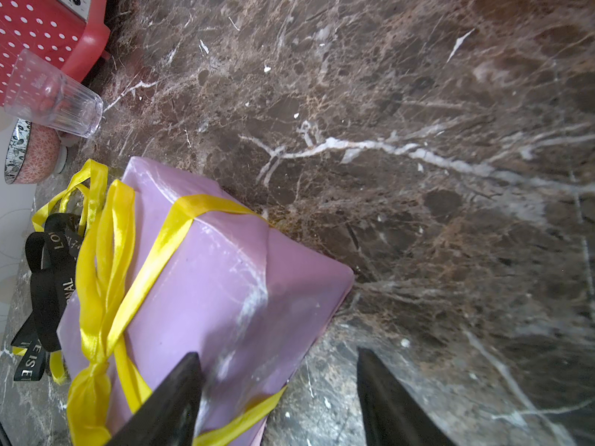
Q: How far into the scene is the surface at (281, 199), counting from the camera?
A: The camera is 185 millimeters from the surface at (281, 199).
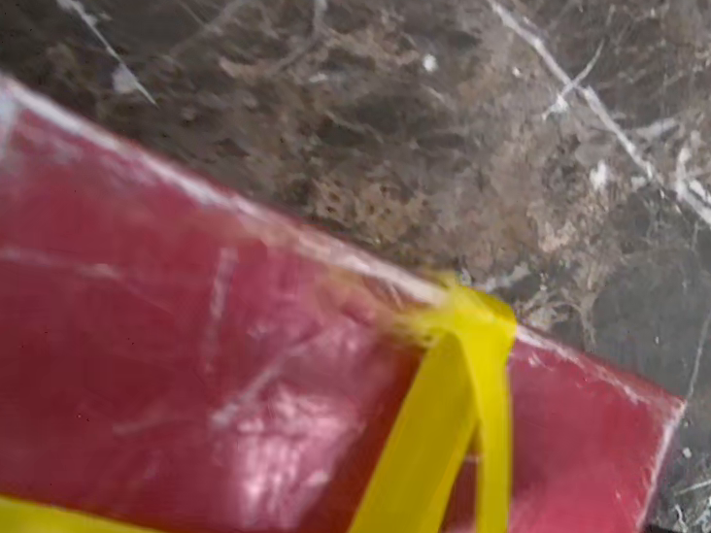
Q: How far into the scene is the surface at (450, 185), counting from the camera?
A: The camera is 191 millimeters from the surface at (450, 185).
